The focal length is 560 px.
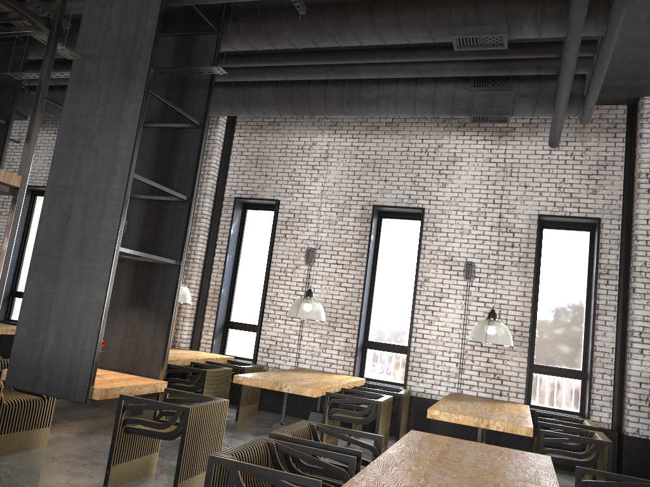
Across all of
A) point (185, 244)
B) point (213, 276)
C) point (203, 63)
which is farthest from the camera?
point (213, 276)

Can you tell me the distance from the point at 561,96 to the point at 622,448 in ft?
14.1

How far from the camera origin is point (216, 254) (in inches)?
374

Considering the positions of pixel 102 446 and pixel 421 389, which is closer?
pixel 102 446

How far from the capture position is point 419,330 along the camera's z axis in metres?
8.20

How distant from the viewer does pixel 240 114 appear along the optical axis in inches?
324

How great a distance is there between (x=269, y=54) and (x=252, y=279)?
4005 mm

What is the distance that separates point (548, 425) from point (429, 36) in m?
4.25

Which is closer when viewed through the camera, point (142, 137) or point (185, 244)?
point (185, 244)

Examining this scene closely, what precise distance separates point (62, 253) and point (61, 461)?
6.05ft

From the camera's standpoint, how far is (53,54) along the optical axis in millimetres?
3049

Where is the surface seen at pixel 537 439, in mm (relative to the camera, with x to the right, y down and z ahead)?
(2283, 2229, 6032)

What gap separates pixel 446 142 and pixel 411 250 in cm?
175

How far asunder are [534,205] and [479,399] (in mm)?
2821

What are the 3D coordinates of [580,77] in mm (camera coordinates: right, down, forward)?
(2945, -1781, 6488)

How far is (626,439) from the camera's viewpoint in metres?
6.85

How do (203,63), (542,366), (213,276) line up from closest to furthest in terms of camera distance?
(203,63) < (542,366) < (213,276)

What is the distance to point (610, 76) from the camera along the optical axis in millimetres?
7127

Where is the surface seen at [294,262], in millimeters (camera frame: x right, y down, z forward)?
(-494, 495, 9028)

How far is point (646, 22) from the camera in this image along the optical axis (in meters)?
5.90

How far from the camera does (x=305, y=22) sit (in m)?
5.62

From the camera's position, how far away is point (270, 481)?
2.88 metres

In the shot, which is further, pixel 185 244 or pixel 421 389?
pixel 421 389
